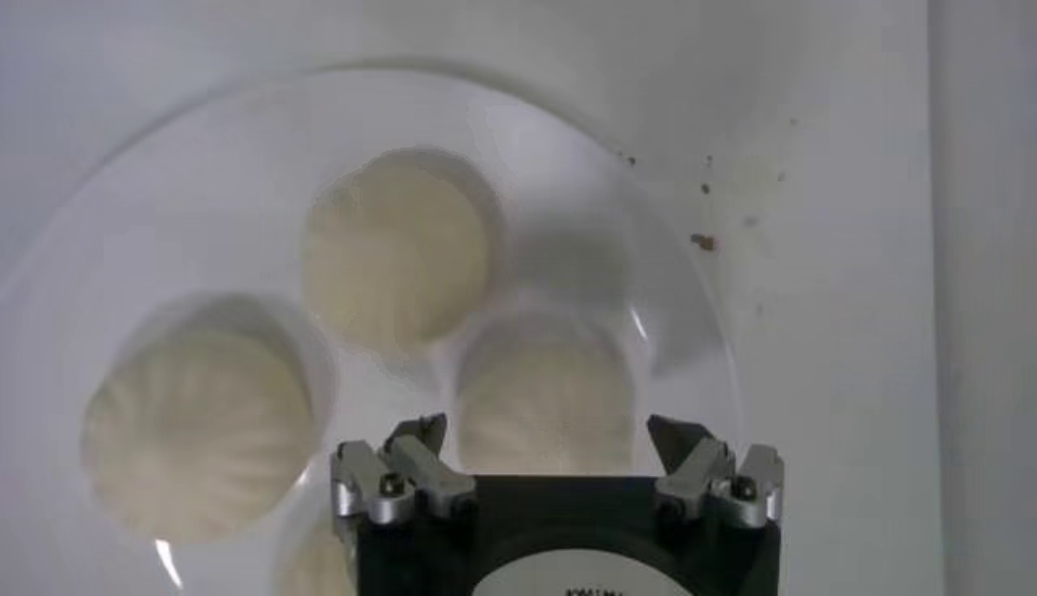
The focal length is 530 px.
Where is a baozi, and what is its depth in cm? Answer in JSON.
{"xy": [543, 405], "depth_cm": 25.2}
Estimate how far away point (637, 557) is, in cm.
12.6
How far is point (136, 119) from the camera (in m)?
0.23
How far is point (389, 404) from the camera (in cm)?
24.0
